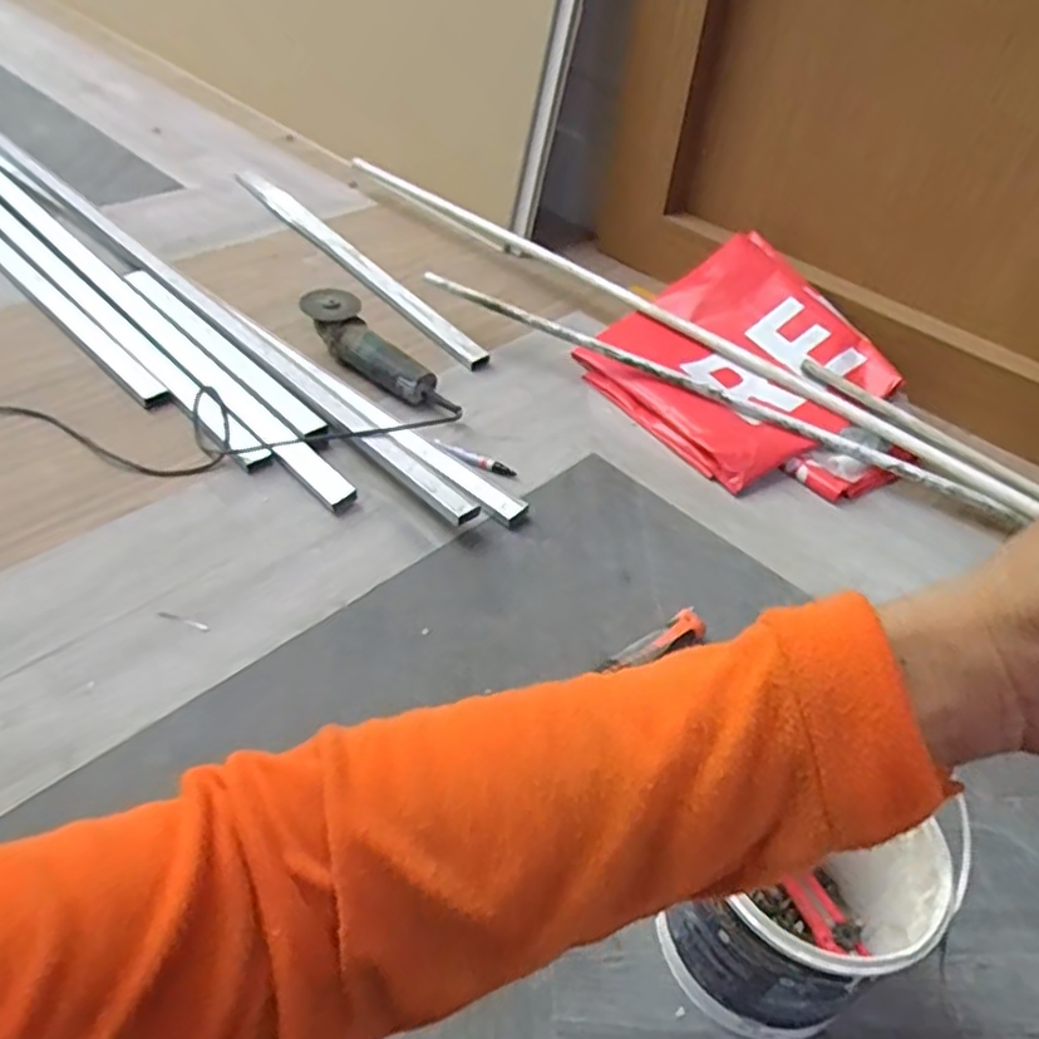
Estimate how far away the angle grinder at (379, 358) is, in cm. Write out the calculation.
Edge pixels: (324, 288), (450, 412)
Physical size ≈ 28.3 cm
Apparent size = √((450 - 324)² + (412 - 288)²) = 177 px
Focal length ≈ 790 px
Distance = focal length × physical size / apparent size = 790 × 28.3 / 177 = 126.3 cm
